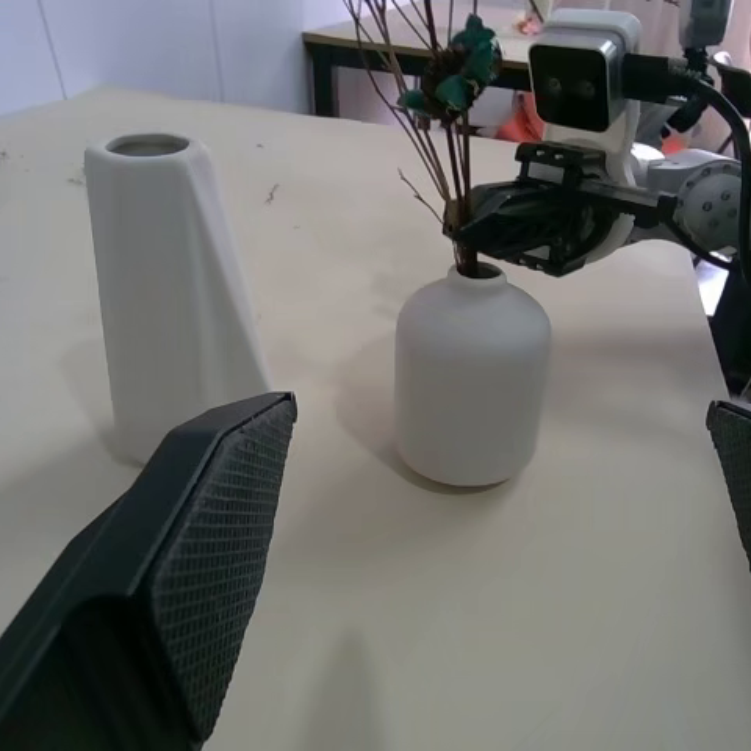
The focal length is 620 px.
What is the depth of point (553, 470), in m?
0.319
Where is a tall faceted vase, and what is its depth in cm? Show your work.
Pixel: (185, 355)
Endpoints: (100, 304), (244, 283)
Size in the image = sqrt((244 - 100)^2 + (304 - 283)^2) = 146 px
True size: about 5.9 cm
Depth = focal length * true size / size in the image = 620 * 5.9 / 146 = 25.1 cm
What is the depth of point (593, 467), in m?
0.325
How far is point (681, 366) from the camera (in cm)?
41.9
